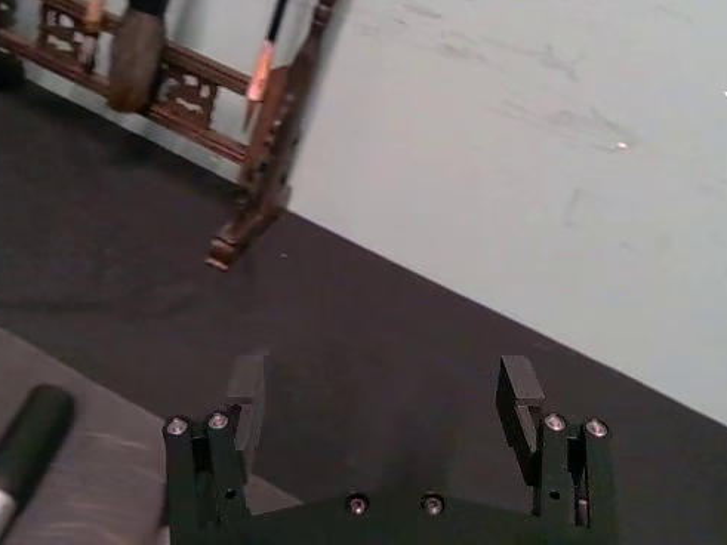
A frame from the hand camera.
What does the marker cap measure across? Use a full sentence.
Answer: A grasp on the marker cap requires a jaw opening of about 20 millimetres.
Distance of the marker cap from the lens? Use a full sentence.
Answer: The distance between the camera and the marker cap comes out to 204 millimetres.
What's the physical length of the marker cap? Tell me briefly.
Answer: Lengthwise, the marker cap comes in at around 41 millimetres.
